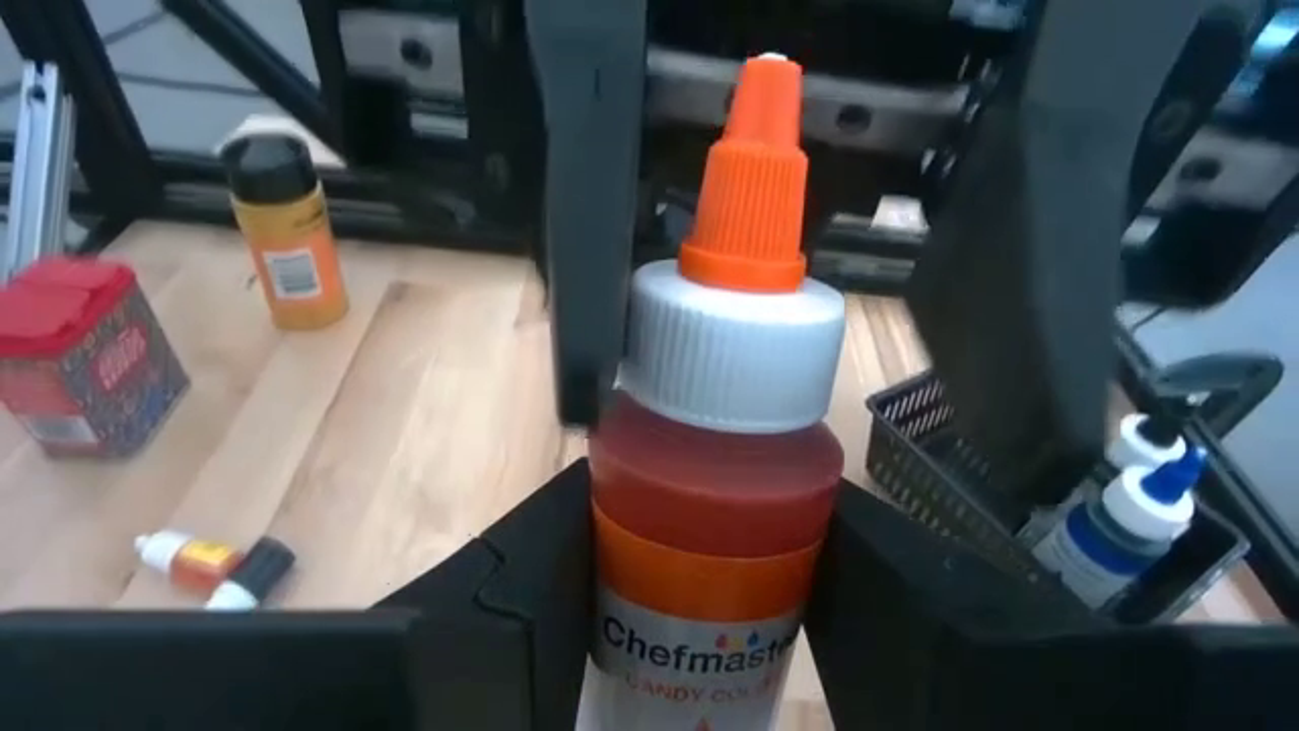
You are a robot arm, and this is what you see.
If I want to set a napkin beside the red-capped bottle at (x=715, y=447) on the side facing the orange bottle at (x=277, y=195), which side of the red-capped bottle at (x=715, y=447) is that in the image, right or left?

Left

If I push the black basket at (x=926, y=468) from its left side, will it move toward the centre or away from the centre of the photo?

Away from the centre

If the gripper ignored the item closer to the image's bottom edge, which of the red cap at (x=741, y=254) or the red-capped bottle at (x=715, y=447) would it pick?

The red cap

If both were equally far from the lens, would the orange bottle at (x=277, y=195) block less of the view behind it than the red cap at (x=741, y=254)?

No

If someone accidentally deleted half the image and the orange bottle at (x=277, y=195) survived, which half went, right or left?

Right

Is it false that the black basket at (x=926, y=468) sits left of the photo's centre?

Yes

